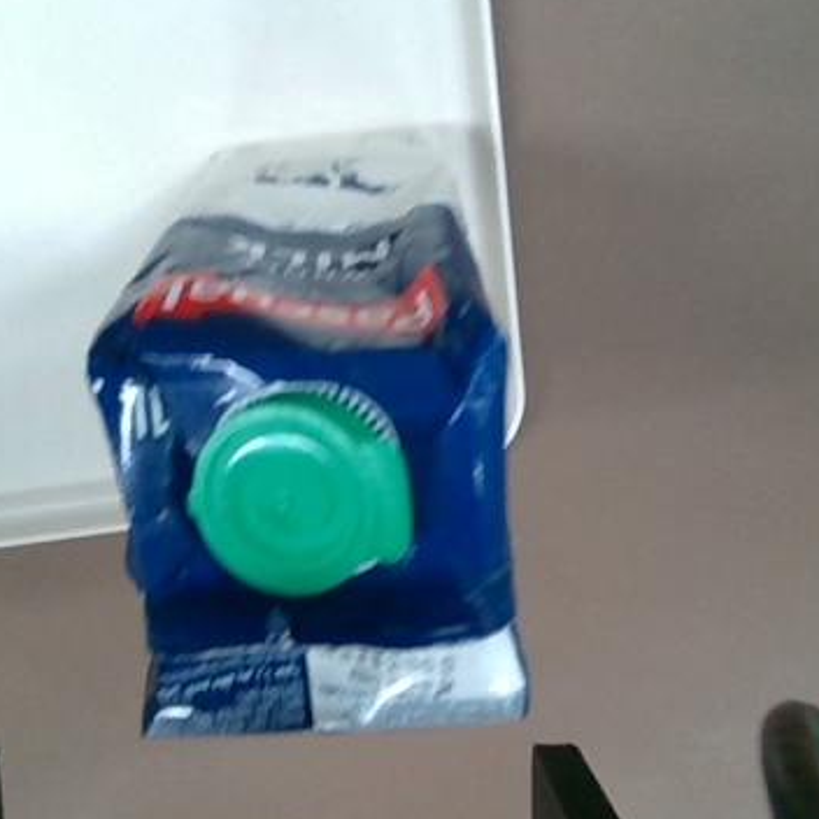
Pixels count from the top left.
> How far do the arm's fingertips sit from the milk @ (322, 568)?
~5cm
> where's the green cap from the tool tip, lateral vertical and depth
Right by 1cm, up by 5cm, back by 2cm
